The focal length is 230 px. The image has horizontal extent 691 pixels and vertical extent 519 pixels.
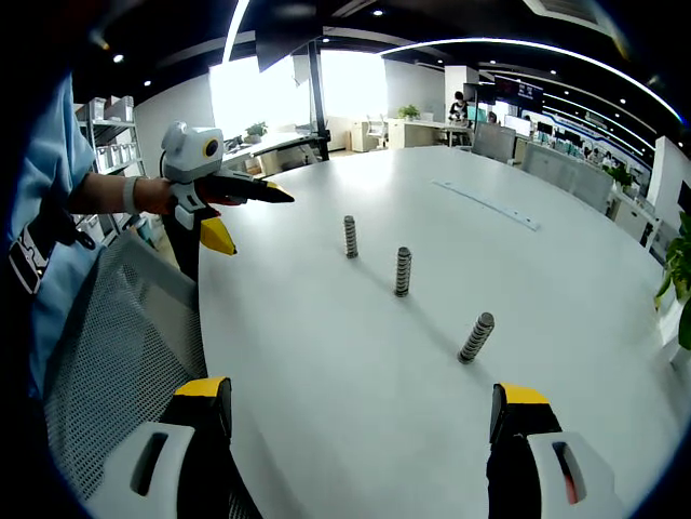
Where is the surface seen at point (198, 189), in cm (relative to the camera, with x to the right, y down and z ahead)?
(-20.8, -11.4, 23.4)

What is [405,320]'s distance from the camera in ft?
0.759

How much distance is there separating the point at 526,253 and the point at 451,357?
0.249 meters

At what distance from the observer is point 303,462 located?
130 mm

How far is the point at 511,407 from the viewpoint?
6.8 centimetres

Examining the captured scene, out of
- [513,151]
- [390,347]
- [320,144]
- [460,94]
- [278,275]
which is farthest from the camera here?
[460,94]

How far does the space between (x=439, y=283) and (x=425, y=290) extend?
0.023 m

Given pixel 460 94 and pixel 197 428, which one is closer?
pixel 197 428

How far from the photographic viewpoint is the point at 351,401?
17.1cm

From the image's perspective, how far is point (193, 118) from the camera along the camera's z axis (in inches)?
99.78

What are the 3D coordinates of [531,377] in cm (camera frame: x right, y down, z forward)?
(17.2, 10.0, 15.9)

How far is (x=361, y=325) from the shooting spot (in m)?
0.230

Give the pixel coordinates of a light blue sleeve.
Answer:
(43, 161)

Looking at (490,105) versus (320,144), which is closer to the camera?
(320,144)

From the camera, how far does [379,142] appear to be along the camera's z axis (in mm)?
4205

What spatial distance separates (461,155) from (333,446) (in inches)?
44.09

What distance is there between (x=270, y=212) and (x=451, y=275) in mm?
390

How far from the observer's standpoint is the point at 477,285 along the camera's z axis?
26.0 centimetres
